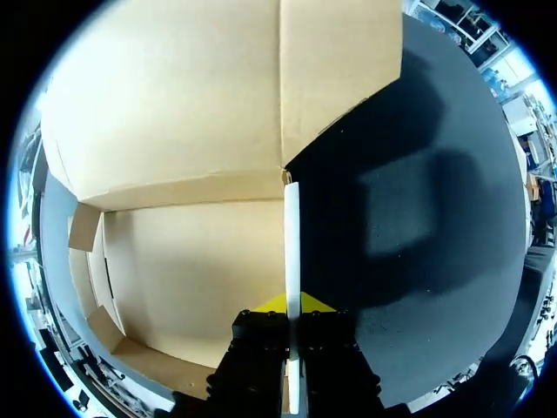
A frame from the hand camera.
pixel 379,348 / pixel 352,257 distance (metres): 0.086
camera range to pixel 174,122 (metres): 0.096
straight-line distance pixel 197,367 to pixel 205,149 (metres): 0.189
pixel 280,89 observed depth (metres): 0.097
